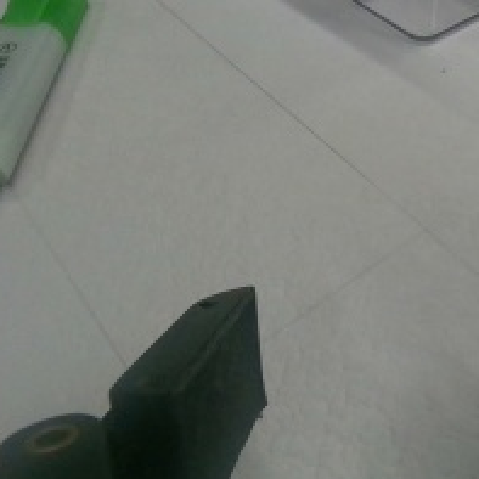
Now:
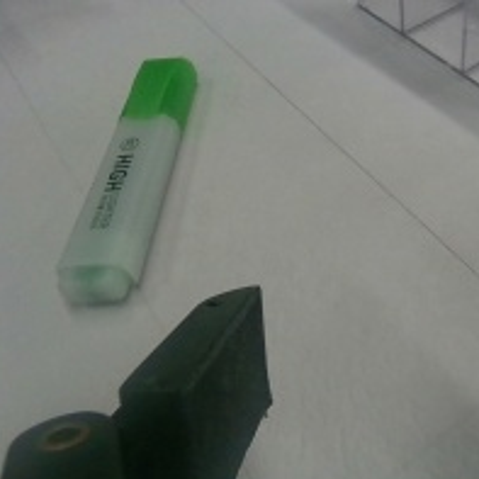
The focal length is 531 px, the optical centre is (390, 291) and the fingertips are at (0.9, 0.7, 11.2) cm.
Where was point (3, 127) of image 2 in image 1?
out of view
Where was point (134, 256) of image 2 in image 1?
[6, 152]
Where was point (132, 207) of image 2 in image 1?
[5, 105]
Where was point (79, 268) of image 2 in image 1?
out of view
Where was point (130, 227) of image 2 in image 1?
[1, 122]
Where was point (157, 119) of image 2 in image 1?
[38, 26]
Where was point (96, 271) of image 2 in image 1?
out of view
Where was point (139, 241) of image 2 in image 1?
[12, 138]
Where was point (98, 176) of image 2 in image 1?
out of view
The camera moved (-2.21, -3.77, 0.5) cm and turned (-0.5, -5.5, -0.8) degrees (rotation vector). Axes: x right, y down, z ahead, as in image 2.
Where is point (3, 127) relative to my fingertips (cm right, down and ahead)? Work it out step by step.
In image 1: out of view, so can't triangulate
Estimated depth ≈ 23.2 cm
Right of the camera ≈ -17.1 cm
Down from the camera ≈ -7.2 cm
From the fingertips = (right, down, depth) - fingertips = (-17.1, -7.2, 23.2) - (0.9, 0.7, 11.2) = (-18.0, -7.9, 12.0) cm
Between the fingers? no
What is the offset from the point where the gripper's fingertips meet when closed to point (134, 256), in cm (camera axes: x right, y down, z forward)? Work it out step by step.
In image 1: (6, 152)
Lens distortion: small
Without the rotation = (6, 152) rotated by (0.5, 5.5, 0.8) degrees = (80, 151)
Parallax in y = 151 - 256 = -105 px
Pixels from centre = 151 - 291 = -140 px
Depth = (focal length * move down - pixels from centre * move ahead) / parallax = (531 * (-3.77) - (-140) * 0.5) / (-105) = (-2001.87 - (-70)) / (-105) = -1931.87 / (-105) = 18.4 cm
Right of the camera = (x - centre x) * depth / focal length = (134 - 390) * 18.4 / 531 = -8.9 cm
Down from the camera = (y - centre y) * depth / focal length = (256 - 291) * 18.4 / 531 = -1.2 cm
From the fingertips = (right, down, depth) - fingertips = (-8.9, -1.2, 18.4) - (0.9, 0.7, 11.2) = (-9.8, -1.9, 7.2) cm
Between the fingers? no
